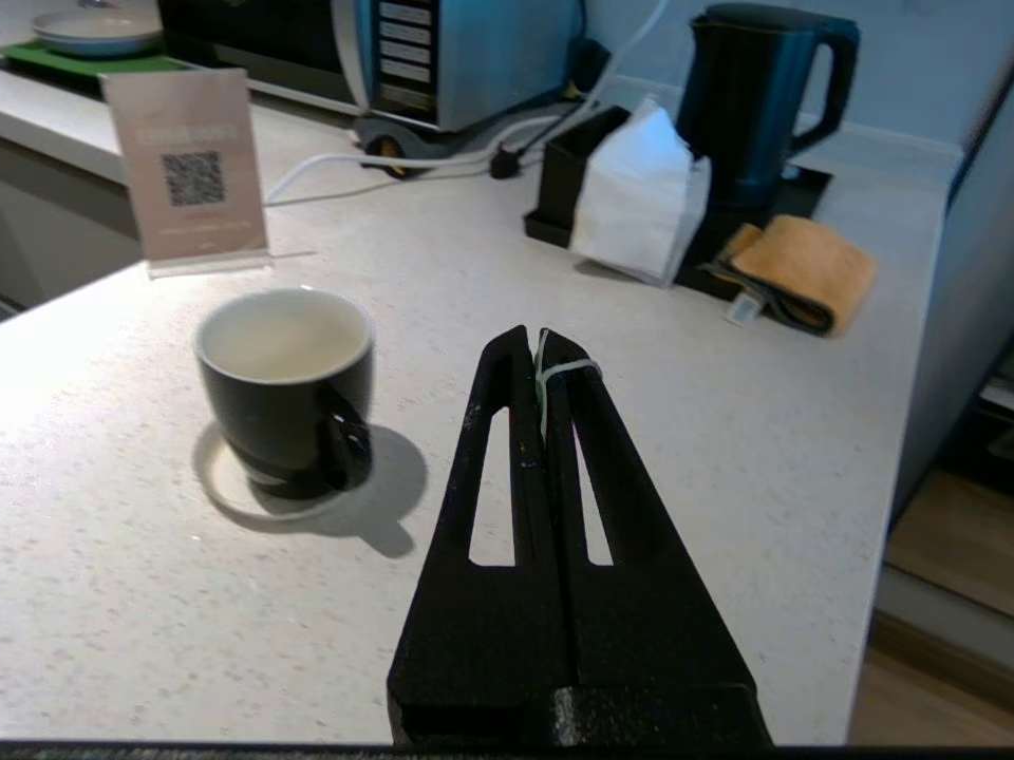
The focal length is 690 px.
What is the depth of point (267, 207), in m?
0.686
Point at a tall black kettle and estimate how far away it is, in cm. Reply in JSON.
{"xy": [754, 99], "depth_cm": 68.1}
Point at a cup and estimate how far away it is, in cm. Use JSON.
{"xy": [285, 386], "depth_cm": 32.6}
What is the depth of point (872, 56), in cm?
83.5
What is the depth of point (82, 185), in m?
0.883
